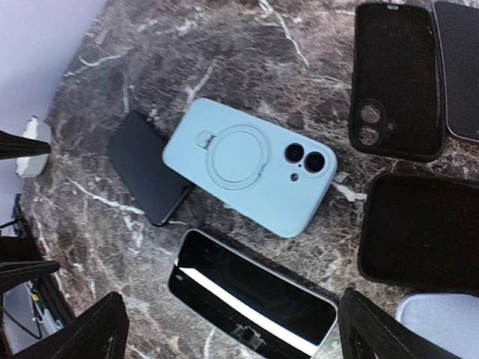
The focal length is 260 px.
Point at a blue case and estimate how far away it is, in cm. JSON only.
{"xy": [228, 151], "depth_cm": 21.4}
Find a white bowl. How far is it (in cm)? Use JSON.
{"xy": [37, 130], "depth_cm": 41.3}
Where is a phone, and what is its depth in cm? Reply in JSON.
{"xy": [272, 314], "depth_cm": 18.0}
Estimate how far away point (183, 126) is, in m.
0.24
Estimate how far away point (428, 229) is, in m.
0.14
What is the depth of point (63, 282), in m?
0.34
